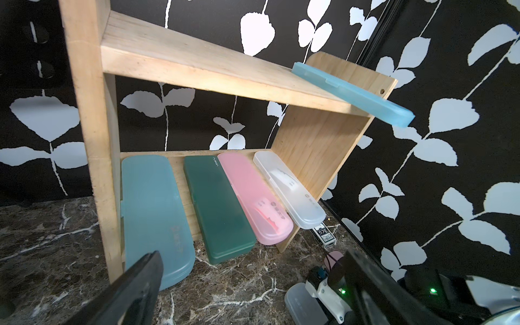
Input: Does the gripper move toward the teal case at (152, 210) when it travels right?
Output: No.
Input: Would the fingertips end up beyond the teal case at (152, 210) if the gripper moved forward exactly 10 in?
Output: Yes.
Input: is the pink case at (268, 217) left or right of the teal case at (152, 210) in this picture?
Output: Right.
